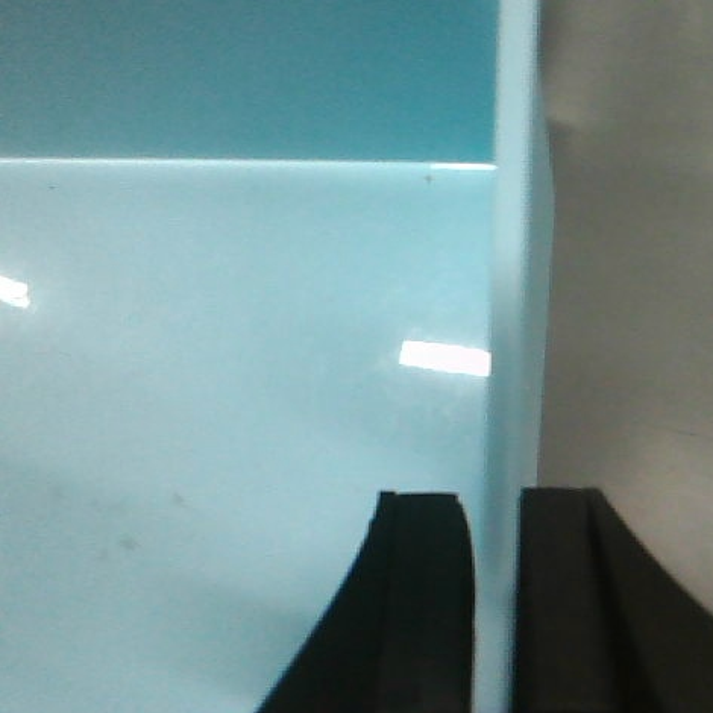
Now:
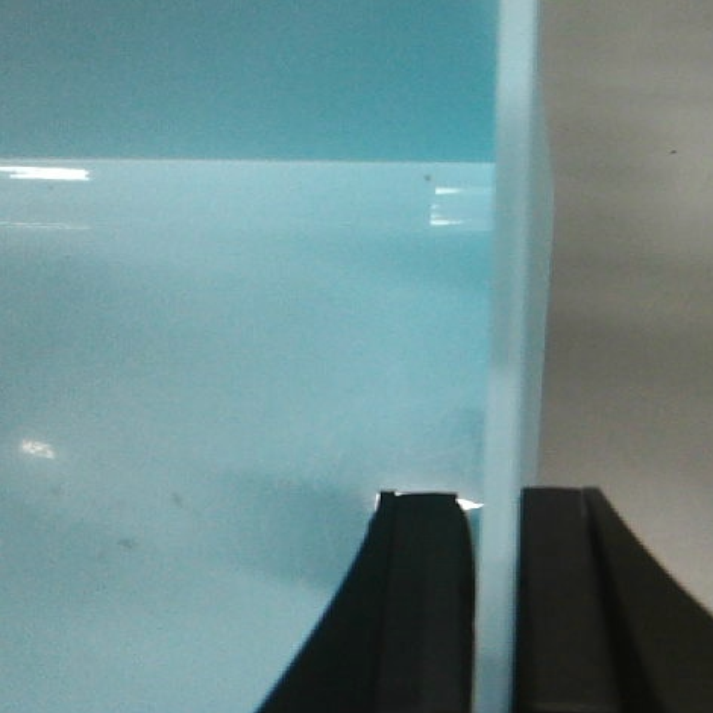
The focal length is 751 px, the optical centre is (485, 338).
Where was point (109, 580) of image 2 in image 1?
[109, 529]
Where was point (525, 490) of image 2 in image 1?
on the gripper
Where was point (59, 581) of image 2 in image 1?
[61, 532]
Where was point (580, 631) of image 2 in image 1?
on the gripper
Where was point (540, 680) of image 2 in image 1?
on the gripper
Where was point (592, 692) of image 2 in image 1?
on the gripper
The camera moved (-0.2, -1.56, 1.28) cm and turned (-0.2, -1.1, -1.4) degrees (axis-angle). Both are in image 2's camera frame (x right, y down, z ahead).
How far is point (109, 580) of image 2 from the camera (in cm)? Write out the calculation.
Same point in image 1: (109, 529)
Lens distortion: small
With the camera's turn undone = (109, 529) rotated by (0.2, 1.1, 1.4) degrees = (123, 515)
Disparity in y = 515 - 580 = -65 px
Pixels from centre = 515 - 338 = 177 px
Depth = (focal length · move down - pixels from centre · move ahead) / disparity = (751 · (-1.56) - 177 · 1.28) / (-65) = (-1171.56 - 226.56) / (-65) = -1398.12 / (-65) = 21.5 cm
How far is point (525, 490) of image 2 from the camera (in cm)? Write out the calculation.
Same point in image 1: it moves with the camera, so can't triangulate
Depth by eye ≈ 11.2 cm
